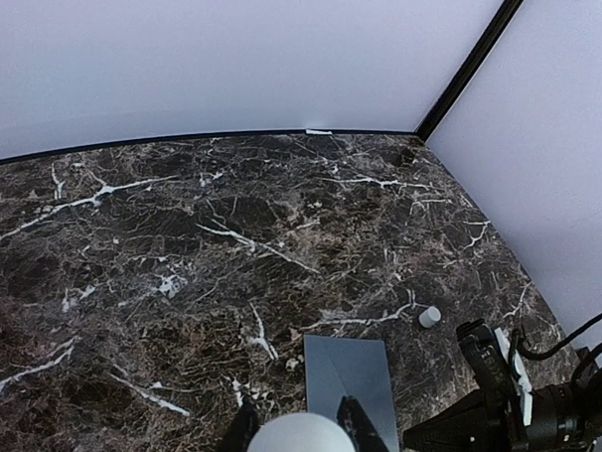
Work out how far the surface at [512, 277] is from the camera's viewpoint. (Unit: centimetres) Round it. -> The surface at [512, 277] lies at roughly 62 cm from the camera.
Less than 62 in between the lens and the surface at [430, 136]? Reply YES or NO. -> YES
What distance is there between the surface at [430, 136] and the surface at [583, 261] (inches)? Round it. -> The surface at [430, 136] and the surface at [583, 261] sit about 21 in from each other.
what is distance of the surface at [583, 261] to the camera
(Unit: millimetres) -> The camera is separated from the surface at [583, 261] by 599 mm.
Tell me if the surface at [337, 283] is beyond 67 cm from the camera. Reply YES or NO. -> NO
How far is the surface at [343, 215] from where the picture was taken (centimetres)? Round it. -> From where the picture was taken, the surface at [343, 215] is about 53 cm away.
